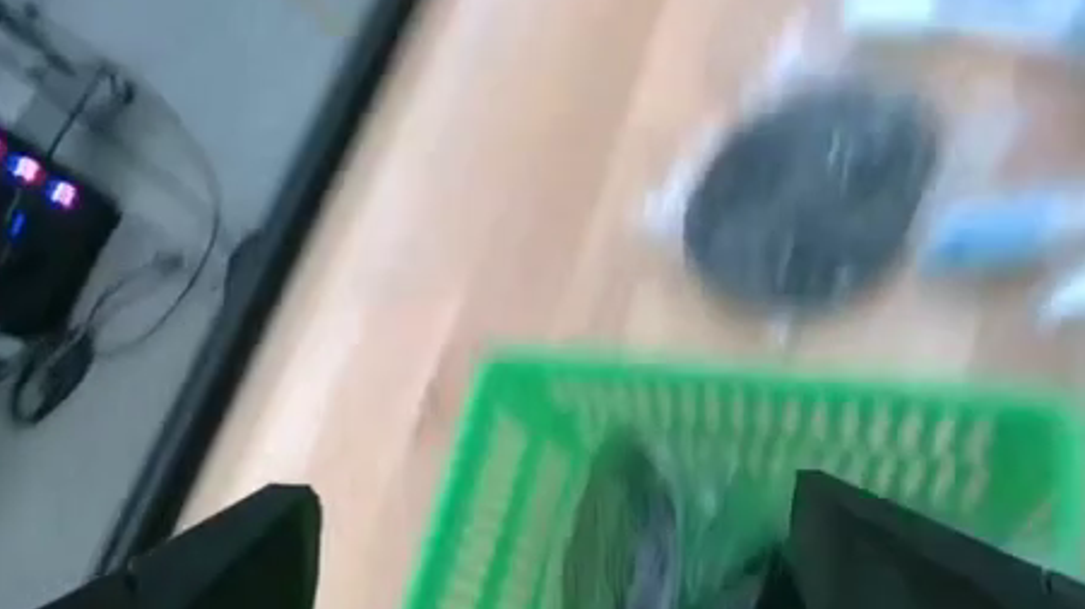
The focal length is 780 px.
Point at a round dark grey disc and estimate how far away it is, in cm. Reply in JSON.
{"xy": [807, 196], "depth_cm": 26.1}
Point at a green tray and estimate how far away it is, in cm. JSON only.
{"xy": [968, 451], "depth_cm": 18.3}
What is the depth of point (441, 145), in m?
0.387
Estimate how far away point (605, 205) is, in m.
0.319
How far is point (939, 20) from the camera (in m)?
0.268
